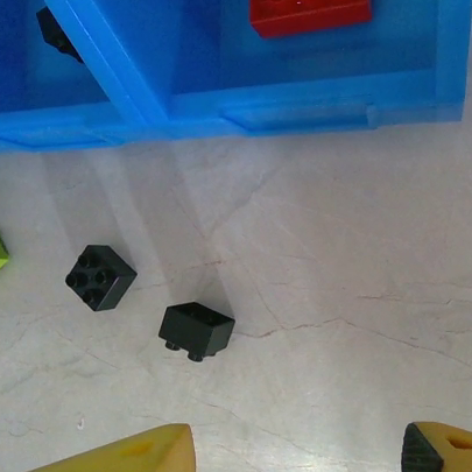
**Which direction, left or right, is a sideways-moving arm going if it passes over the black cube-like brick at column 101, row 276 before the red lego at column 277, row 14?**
right

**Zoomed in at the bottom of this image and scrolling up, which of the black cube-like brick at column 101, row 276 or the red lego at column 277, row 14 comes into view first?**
the black cube-like brick

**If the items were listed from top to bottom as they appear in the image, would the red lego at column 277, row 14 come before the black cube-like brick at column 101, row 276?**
yes

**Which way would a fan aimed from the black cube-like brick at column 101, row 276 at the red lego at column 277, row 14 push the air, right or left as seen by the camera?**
right

